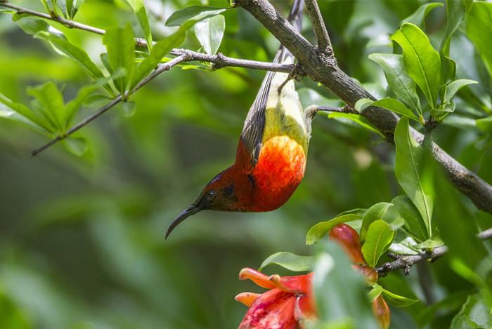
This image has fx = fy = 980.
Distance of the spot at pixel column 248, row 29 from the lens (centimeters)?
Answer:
51.7 cm from the camera.
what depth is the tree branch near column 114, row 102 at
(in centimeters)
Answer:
39.3 cm or so.
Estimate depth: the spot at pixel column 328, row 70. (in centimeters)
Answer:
The depth is 40.1 cm.
